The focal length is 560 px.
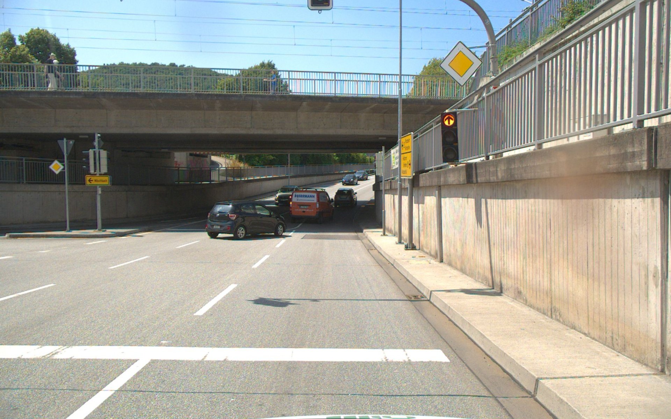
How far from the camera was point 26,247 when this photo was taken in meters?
18.3

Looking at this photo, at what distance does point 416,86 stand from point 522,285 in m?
23.2

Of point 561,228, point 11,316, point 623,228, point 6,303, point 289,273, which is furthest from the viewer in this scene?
point 289,273

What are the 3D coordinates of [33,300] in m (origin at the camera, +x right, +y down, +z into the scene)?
(-4.79, 1.39, 8.78)

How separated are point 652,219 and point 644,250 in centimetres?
31

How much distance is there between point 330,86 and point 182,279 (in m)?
19.5

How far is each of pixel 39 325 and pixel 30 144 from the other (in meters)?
33.8

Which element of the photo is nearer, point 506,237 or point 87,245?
point 506,237

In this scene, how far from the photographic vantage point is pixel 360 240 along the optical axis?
22798 mm

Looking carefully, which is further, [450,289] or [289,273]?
[289,273]

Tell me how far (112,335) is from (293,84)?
26873 mm

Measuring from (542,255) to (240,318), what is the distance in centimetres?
405

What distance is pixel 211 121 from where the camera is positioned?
3069 cm

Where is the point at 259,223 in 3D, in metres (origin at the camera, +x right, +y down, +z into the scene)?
(-3.37, 0.71, 23.30)

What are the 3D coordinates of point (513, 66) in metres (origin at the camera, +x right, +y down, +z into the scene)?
(2.57, -1.98, 8.37)

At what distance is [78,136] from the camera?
1252 inches

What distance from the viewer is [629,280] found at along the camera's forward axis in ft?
17.2

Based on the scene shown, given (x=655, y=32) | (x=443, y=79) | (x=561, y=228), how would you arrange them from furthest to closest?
1. (x=443, y=79)
2. (x=561, y=228)
3. (x=655, y=32)

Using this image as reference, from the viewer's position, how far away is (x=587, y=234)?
6.04 m

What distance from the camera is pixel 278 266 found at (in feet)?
45.4

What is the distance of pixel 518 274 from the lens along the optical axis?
829 cm

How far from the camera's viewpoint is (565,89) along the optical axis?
6802 millimetres

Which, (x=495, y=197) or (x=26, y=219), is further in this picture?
(x=26, y=219)
